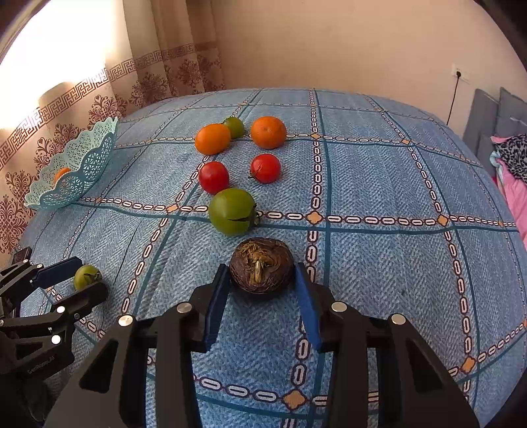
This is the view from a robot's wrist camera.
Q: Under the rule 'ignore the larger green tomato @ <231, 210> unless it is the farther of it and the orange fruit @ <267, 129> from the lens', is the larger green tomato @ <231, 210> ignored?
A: yes
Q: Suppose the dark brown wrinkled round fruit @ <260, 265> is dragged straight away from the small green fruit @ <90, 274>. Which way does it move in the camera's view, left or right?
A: right
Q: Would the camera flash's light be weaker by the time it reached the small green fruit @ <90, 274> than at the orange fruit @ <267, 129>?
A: no
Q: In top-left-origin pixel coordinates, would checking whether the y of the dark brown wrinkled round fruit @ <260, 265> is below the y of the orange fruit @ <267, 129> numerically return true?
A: no
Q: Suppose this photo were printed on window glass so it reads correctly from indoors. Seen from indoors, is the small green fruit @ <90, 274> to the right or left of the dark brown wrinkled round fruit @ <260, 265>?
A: left
